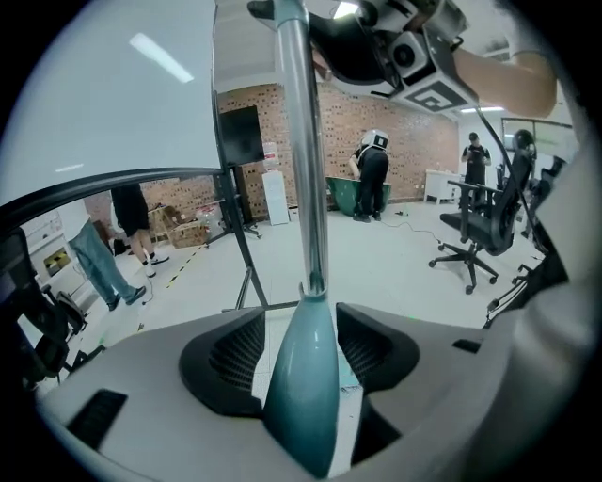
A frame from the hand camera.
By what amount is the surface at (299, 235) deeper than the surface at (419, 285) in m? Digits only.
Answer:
0.99
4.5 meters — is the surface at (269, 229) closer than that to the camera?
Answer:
yes
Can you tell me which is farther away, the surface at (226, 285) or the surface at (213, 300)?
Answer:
surface at (226, 285)
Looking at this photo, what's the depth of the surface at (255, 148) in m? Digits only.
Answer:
1.49
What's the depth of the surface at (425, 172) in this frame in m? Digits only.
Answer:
2.60
